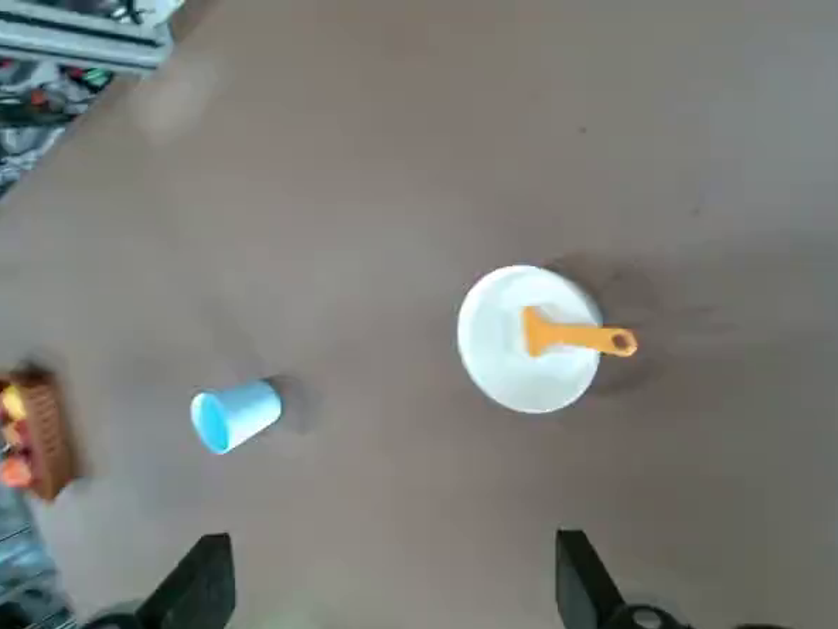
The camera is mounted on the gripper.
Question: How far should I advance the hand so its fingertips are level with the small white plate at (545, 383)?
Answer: 29.4 cm

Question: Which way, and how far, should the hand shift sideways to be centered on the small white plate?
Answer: Right: 10.3 cm

